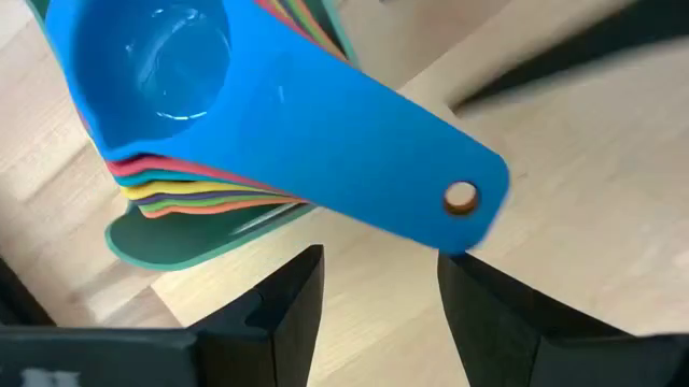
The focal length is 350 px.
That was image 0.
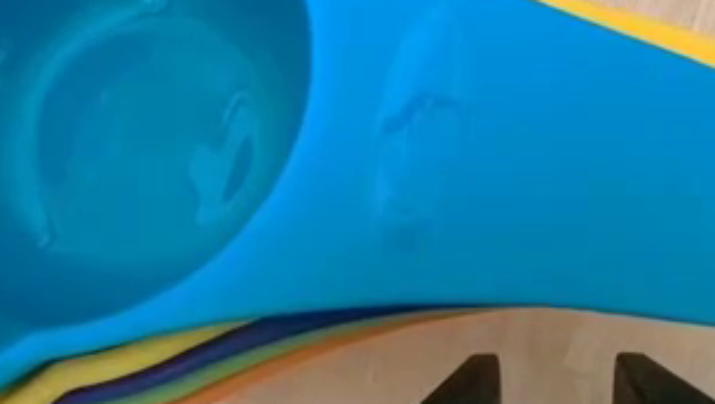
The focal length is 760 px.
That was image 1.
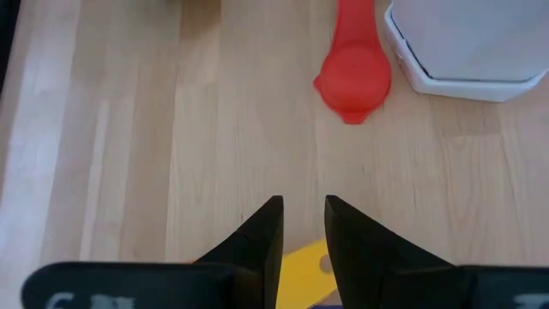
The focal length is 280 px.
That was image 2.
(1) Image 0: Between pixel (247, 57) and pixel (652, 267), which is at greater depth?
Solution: pixel (652, 267)
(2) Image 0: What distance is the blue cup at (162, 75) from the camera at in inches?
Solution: 4.2 inches
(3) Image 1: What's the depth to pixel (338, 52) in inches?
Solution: 3.6 inches
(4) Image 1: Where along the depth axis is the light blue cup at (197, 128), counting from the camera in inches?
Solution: 4.4 inches
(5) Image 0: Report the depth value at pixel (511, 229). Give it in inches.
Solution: 6.6 inches
